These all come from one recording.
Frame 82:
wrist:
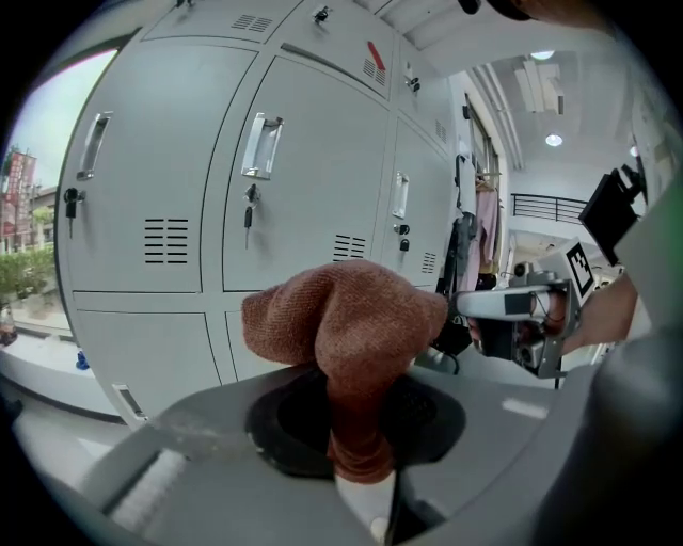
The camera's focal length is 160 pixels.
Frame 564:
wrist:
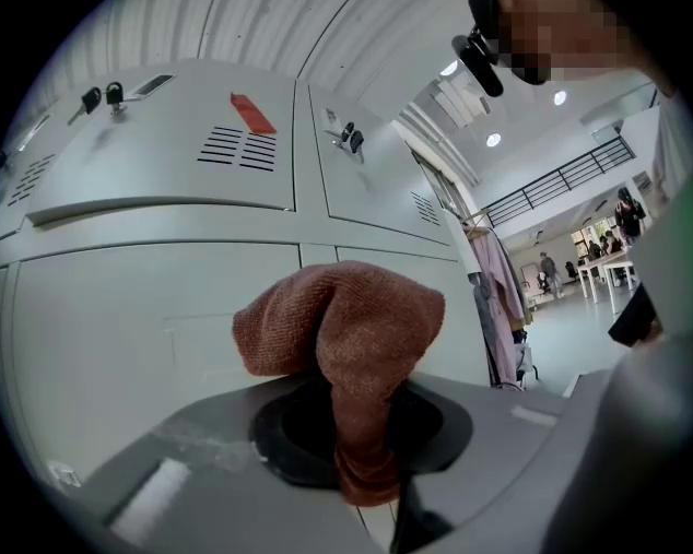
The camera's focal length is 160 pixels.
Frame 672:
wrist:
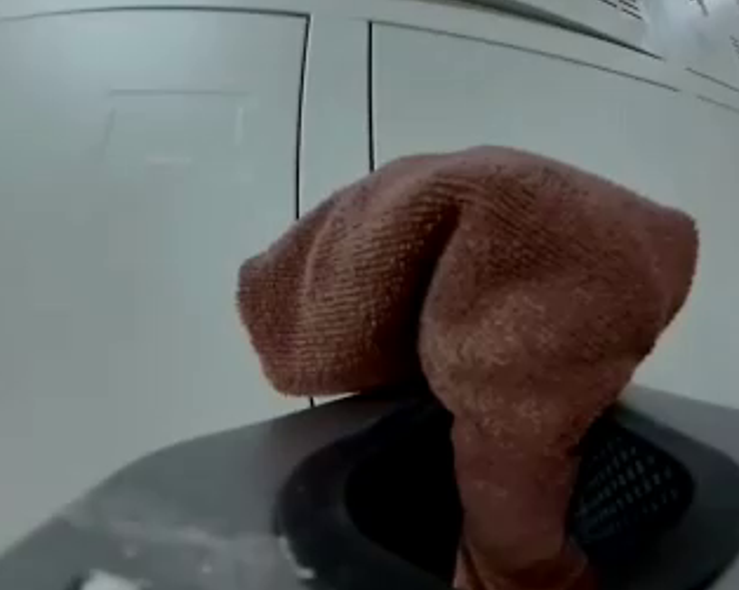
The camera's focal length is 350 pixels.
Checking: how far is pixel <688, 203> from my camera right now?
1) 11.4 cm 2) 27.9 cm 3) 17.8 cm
3

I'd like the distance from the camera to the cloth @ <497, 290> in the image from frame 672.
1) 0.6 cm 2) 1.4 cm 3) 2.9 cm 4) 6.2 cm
4

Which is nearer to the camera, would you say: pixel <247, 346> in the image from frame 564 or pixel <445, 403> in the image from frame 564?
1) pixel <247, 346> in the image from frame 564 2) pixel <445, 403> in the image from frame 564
2

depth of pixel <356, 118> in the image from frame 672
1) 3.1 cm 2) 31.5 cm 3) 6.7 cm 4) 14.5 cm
4

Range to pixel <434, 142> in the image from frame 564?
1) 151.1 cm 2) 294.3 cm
2

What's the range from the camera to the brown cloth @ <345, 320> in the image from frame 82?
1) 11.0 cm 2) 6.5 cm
2

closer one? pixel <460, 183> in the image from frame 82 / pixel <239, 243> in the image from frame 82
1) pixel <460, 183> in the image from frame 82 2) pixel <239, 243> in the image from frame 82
2

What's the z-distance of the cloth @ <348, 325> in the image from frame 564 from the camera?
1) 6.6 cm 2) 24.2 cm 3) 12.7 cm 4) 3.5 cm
1

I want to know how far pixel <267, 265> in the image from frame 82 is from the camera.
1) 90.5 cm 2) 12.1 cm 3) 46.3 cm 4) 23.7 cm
4

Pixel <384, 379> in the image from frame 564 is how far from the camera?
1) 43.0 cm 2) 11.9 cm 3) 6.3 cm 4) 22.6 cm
3

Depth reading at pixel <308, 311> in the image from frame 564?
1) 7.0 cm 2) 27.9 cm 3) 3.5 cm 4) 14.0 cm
1

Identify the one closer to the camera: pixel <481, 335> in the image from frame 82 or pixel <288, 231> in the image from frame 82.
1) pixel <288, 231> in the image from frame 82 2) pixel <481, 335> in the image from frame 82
2

